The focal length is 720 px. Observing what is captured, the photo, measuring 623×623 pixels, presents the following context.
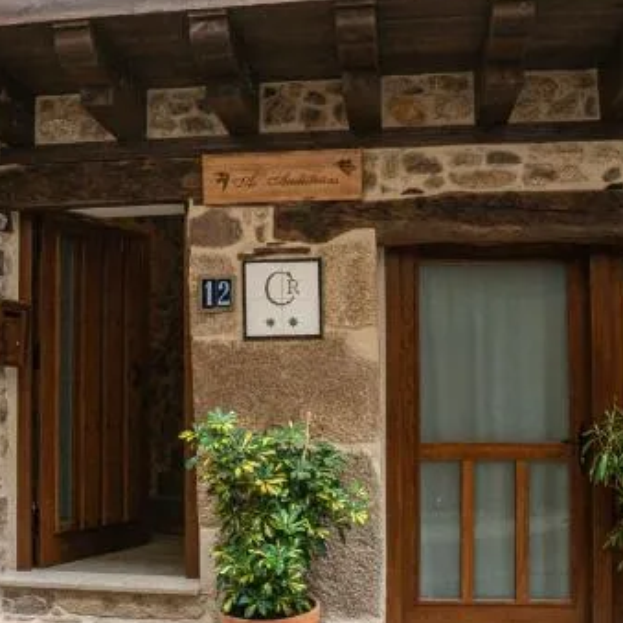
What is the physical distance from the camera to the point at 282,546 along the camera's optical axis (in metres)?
2.87

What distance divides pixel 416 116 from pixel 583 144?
0.79 m

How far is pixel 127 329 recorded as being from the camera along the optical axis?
4.72 meters

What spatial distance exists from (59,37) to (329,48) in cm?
112

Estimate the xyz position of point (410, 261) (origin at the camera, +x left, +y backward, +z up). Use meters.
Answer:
(-0.51, -3.69, 0.25)

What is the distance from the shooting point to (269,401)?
341cm

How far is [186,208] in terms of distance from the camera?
372 cm

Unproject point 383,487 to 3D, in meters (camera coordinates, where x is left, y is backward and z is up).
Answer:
(-0.34, -3.35, -0.84)

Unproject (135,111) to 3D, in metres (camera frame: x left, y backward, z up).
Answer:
(0.82, -3.55, 0.93)

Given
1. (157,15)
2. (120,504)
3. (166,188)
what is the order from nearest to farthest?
1. (157,15)
2. (166,188)
3. (120,504)

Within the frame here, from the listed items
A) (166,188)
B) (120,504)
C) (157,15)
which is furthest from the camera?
(120,504)

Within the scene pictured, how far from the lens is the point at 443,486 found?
3582 mm

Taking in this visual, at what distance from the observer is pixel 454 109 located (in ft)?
11.3

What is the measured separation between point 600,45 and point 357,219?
1.30 metres

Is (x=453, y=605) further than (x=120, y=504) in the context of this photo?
No

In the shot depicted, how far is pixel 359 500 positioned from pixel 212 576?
32.0 inches

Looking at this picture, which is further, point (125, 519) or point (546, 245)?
point (125, 519)

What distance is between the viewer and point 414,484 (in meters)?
3.57

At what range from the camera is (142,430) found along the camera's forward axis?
4.86 m

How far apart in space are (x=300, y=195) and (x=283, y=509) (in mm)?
1471

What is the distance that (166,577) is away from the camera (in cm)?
360

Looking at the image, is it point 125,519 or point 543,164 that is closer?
point 543,164

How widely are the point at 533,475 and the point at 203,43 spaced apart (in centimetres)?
250
